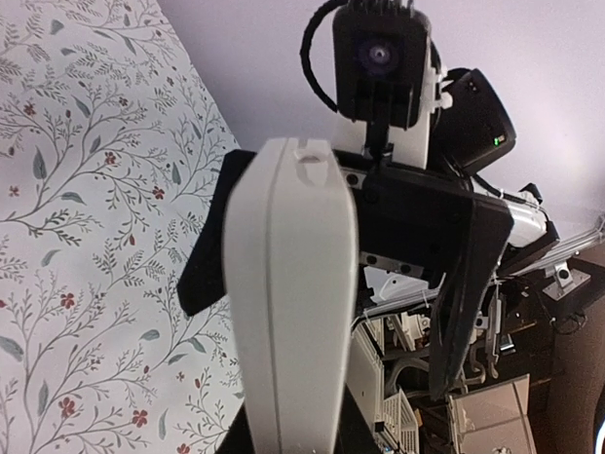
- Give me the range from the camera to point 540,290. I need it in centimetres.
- 71.4 centimetres
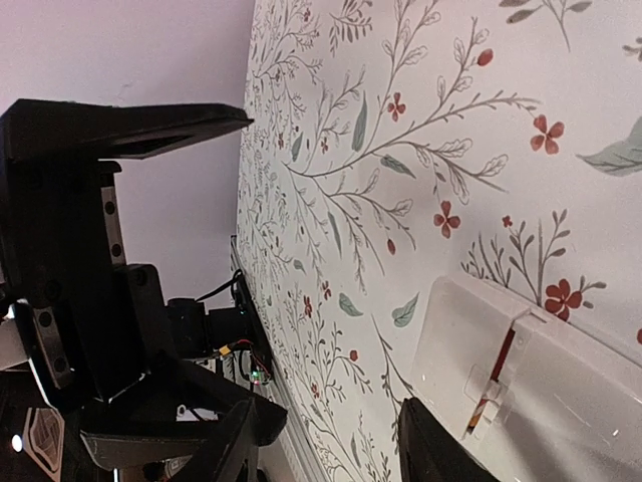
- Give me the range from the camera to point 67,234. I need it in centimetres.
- 10.3 centimetres
